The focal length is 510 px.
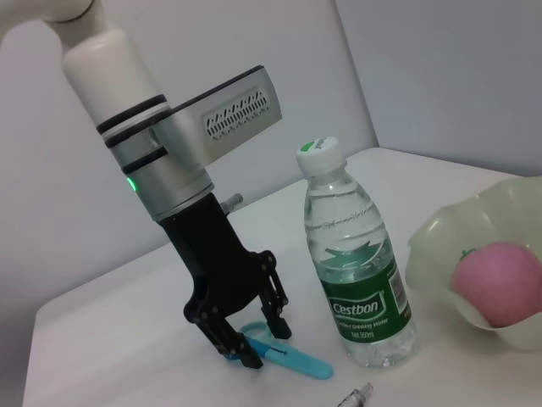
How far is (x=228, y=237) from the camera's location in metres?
0.39

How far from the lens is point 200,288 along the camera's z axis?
1.261 ft

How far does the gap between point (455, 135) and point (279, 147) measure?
0.29 metres

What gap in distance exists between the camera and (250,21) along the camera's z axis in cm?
78.6

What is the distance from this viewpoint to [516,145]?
604mm

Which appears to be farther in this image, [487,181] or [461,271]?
[487,181]

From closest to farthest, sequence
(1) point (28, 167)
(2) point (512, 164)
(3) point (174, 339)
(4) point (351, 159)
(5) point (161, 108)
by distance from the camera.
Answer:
(5) point (161, 108), (3) point (174, 339), (2) point (512, 164), (1) point (28, 167), (4) point (351, 159)

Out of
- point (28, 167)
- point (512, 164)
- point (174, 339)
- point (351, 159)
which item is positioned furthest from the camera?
point (351, 159)

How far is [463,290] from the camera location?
1.245 feet

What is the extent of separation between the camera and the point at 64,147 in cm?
73.6

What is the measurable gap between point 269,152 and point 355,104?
16.9 centimetres

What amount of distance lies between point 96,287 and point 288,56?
0.46 meters

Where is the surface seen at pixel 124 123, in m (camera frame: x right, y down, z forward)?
(-0.101, -0.054, 0.342)

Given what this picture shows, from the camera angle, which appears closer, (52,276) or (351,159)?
(52,276)

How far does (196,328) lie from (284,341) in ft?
0.39

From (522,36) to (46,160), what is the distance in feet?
2.03

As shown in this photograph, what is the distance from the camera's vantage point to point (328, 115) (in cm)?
86.8

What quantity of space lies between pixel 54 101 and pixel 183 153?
46.6 cm

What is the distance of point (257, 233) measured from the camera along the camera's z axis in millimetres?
724

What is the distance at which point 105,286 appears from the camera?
740mm

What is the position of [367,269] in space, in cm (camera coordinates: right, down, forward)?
(6.4, 4.5, 36.1)

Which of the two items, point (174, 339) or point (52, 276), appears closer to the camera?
point (174, 339)

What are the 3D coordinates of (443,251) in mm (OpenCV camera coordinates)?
(144, 40, 447)
